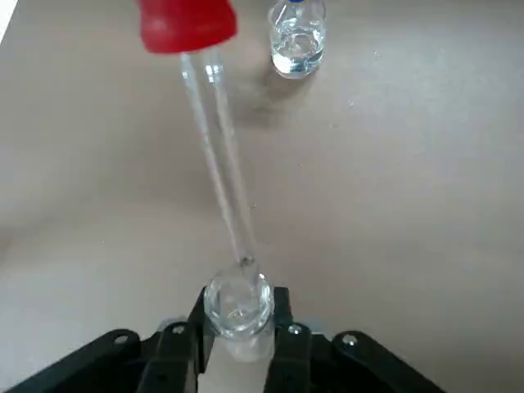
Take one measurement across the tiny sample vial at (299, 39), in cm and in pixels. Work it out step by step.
Actual size ≈ 5.4 cm
Opposite edges: (271, 39), (323, 39)
Apparent size = 323 − 271 = 52 px
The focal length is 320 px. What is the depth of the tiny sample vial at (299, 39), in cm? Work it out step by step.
Distance = focal length × actual size / apparent size = 320 × 5.4 / 52 = 33.2 cm
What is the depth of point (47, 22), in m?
0.413
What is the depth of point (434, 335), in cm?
27.7
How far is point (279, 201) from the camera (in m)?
0.321
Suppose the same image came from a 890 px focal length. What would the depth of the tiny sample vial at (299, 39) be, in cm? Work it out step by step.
Distance = focal length × actual size / apparent size = 890 × 5.4 / 52 = 92.4 cm
